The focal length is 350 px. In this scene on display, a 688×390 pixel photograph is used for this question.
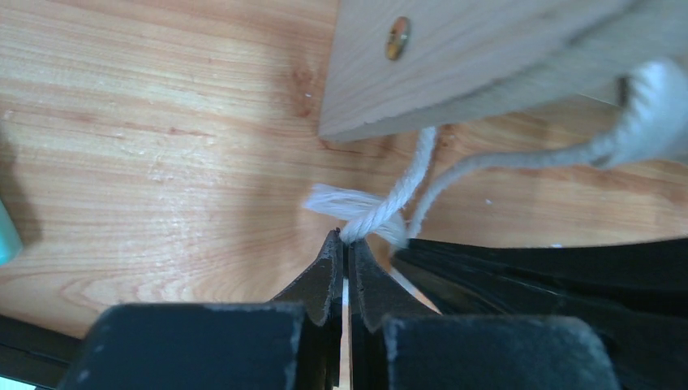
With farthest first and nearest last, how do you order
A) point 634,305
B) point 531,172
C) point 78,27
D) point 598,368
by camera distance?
point 531,172 → point 78,27 → point 634,305 → point 598,368

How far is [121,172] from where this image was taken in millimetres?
166

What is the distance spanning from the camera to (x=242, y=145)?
181mm

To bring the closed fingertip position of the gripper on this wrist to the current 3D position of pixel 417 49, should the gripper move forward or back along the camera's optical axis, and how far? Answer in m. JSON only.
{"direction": "back", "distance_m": 0.062}

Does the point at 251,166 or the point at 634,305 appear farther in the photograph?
the point at 251,166

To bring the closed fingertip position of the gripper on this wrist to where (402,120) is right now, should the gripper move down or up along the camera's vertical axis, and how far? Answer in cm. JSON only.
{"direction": "up", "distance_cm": 3.9}

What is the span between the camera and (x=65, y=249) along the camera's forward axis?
16.2cm

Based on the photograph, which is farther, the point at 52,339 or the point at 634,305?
the point at 52,339

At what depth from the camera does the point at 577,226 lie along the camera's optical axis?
257 millimetres

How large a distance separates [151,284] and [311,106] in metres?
0.123

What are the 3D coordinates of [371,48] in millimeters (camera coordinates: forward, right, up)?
(124, 7, 53)

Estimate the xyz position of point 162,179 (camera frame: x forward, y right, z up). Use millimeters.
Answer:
(172, -92, 9)

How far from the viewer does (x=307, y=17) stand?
0.185 metres

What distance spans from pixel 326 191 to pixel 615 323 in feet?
0.445

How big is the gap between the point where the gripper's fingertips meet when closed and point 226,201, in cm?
7.2

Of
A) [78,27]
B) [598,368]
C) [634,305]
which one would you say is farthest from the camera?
[78,27]

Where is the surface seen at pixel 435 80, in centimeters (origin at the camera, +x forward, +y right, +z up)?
(7.6, 1.9, 2.6)

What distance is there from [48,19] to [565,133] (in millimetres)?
301

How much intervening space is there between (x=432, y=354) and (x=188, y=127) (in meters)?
0.173

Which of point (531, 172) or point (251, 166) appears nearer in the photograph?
point (251, 166)

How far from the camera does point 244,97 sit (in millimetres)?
179

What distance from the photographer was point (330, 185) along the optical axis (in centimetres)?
19.7

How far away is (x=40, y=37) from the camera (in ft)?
0.497

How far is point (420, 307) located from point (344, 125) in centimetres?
8.5

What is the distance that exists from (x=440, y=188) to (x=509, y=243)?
6.9 cm

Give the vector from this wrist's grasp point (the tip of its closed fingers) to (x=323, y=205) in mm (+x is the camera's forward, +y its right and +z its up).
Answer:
(39, -13, 14)

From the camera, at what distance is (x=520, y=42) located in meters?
0.053
